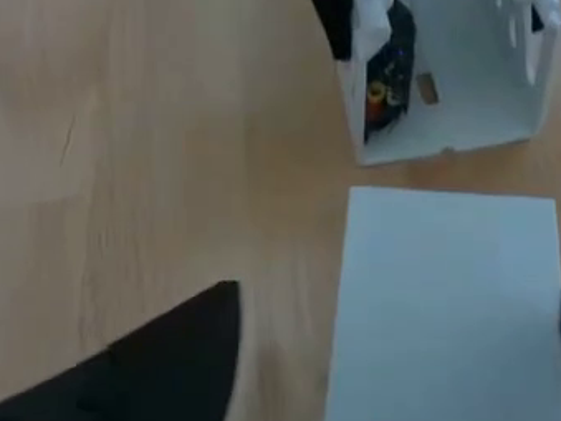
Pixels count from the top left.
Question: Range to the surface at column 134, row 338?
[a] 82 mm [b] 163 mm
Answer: [a]

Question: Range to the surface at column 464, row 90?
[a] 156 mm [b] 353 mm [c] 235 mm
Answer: [a]

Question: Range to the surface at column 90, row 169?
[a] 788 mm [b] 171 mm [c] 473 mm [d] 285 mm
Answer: [b]

